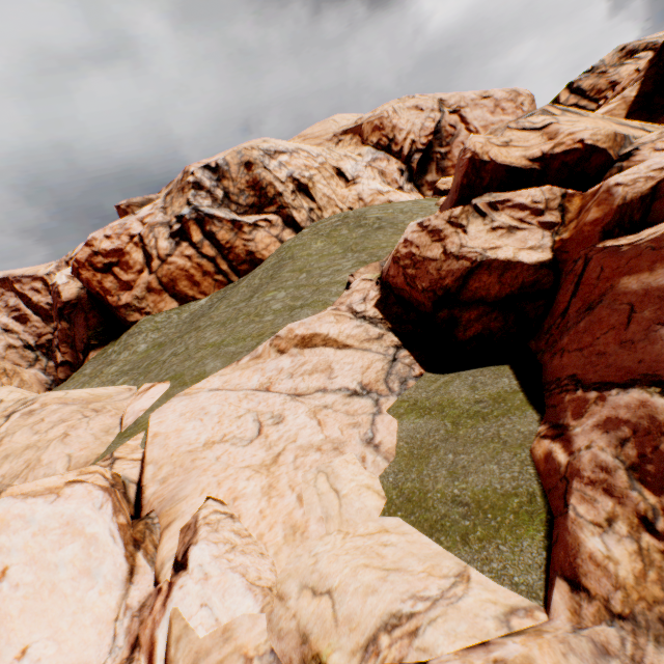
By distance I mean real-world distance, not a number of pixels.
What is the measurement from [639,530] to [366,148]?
179ft

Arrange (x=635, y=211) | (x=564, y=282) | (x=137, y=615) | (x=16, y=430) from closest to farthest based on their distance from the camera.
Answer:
(x=137, y=615) < (x=635, y=211) < (x=564, y=282) < (x=16, y=430)

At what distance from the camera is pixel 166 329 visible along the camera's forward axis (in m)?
32.0

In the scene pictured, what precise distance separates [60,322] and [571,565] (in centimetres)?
5435

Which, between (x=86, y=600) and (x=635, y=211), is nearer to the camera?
(x=86, y=600)

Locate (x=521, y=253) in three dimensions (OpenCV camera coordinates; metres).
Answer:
(5.28, -2.18, 9.25)

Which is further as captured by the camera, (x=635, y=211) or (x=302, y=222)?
(x=302, y=222)

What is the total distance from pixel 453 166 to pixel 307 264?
38723 mm

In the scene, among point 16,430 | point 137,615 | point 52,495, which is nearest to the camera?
point 137,615

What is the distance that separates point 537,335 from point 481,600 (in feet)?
22.7

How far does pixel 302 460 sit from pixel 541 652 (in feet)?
19.1

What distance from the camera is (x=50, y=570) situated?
5.33 m

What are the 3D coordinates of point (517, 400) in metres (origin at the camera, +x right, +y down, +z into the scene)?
(4.33, 1.61, 7.76)

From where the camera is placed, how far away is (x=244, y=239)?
35.8 metres

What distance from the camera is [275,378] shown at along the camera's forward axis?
1158 centimetres

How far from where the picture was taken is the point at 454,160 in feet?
169

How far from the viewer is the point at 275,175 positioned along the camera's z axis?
1478 inches

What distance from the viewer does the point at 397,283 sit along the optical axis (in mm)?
12617

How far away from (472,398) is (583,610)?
5153mm

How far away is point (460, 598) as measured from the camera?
4414 millimetres

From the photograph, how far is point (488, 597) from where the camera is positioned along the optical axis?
4.40 m

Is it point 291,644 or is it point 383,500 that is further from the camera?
point 383,500

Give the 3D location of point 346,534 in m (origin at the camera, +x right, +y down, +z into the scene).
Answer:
(0.27, 3.86, 6.31)
